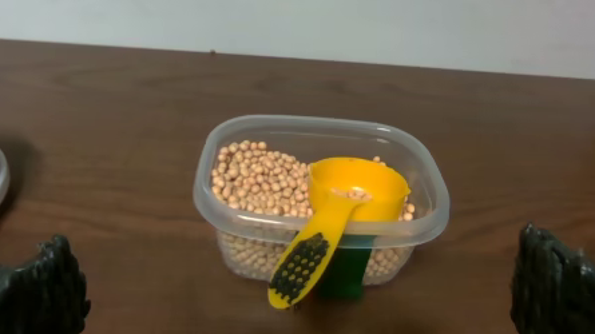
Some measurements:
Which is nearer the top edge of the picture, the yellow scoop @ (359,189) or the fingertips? the yellow scoop @ (359,189)
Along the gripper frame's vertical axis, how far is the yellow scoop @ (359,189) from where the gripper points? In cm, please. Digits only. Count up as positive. -9.7
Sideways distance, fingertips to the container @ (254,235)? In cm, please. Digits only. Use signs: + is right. -1.9
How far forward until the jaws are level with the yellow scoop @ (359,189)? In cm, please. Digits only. 19.0
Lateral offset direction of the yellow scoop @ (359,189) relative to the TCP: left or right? right
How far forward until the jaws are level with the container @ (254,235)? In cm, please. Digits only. 11.9
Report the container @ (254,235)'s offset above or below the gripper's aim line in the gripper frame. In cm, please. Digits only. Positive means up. -8.2
